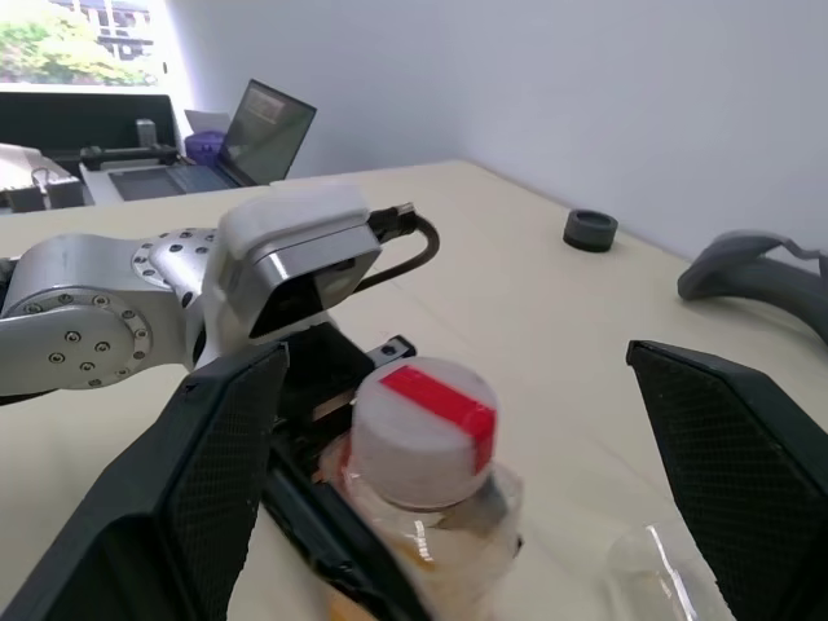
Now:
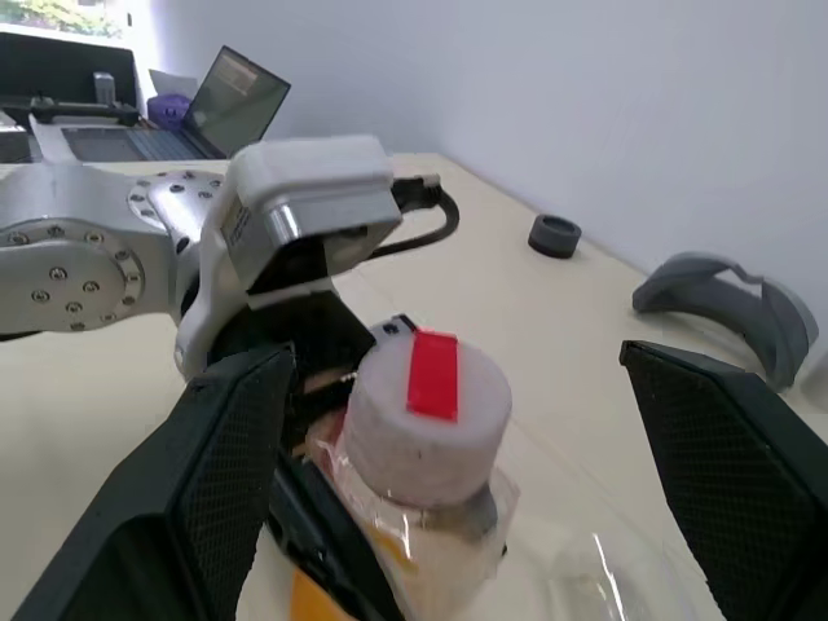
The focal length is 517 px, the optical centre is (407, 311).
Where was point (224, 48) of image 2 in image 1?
[252, 82]
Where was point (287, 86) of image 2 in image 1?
[313, 110]
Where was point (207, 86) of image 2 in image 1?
[238, 119]
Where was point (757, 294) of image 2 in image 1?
[814, 270]
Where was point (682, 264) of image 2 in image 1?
[728, 245]
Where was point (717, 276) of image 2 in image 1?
[768, 254]
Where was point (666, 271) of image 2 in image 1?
[712, 253]
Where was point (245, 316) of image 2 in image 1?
hidden
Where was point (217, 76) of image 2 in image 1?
[247, 110]
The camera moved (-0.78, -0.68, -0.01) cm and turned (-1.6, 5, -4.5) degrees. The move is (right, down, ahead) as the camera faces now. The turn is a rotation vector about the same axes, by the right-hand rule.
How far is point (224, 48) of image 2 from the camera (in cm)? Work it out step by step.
Same point in image 1: (252, 82)
Lens distortion: small
Without the rotation = (252, 82) rotated by (1.6, -5, 4.5) degrees = (219, 44)
Disparity in x = 219 − 224 = -5 px, too small to triangulate
Depth ≈ 94.9 cm
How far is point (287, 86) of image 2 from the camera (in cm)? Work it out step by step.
Same point in image 1: (313, 110)
Lens distortion: small
Without the rotation = (313, 110) rotated by (1.6, -5, 4.5) degrees = (281, 80)
Disparity in x = 281 − 287 = -6 px, too small to triangulate
Depth ≈ 84.7 cm
